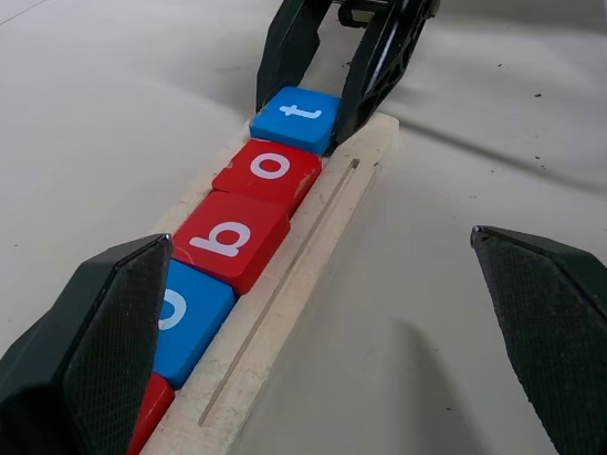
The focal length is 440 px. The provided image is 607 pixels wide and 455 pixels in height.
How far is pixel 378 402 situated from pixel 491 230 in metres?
0.051

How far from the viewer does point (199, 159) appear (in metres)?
0.178

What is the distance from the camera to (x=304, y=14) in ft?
0.625

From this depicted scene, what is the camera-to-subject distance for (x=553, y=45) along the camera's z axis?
0.230 metres

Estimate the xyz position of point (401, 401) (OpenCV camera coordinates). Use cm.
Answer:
(2.5, 4.4, 11.1)

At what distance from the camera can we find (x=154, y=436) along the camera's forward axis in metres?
0.101

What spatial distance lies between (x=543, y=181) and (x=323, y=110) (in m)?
0.086

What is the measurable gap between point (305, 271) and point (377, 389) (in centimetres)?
3.9

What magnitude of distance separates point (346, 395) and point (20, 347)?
78 mm

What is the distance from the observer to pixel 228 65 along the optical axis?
227 mm

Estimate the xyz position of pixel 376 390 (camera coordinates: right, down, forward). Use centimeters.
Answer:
(1.9, 4.2, 11.3)

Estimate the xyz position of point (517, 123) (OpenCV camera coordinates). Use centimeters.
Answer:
(9.1, -4.4, 18.7)

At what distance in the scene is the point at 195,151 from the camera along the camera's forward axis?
182 millimetres

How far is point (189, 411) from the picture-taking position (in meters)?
0.105

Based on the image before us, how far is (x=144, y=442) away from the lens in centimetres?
10.0

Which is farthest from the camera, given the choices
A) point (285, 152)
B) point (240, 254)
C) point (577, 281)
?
point (285, 152)

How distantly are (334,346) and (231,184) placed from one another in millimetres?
66

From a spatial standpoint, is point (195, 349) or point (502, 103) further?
point (502, 103)

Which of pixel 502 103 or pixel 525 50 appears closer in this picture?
pixel 502 103

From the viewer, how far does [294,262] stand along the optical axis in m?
0.135

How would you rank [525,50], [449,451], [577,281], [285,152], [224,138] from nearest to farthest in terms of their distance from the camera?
[577,281] → [449,451] → [285,152] → [224,138] → [525,50]

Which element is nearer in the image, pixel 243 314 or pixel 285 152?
pixel 243 314
